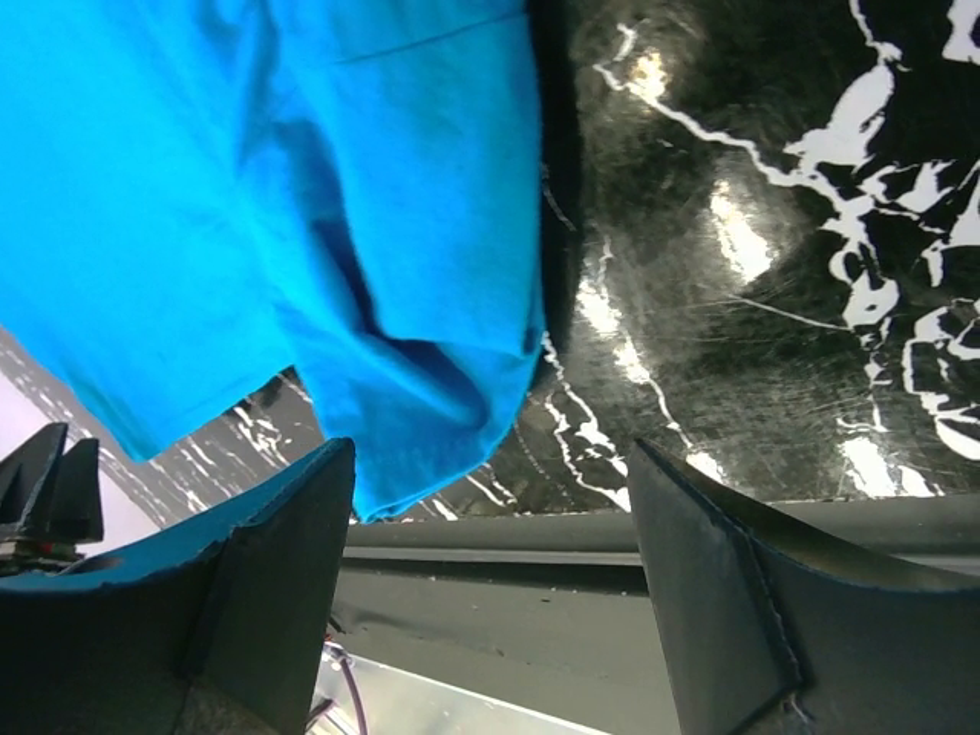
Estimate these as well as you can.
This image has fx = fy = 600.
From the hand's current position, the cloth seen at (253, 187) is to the left.
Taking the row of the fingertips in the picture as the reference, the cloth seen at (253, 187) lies above it.
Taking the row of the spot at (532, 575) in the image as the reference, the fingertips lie above it.
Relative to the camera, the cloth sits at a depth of 17.6 cm.
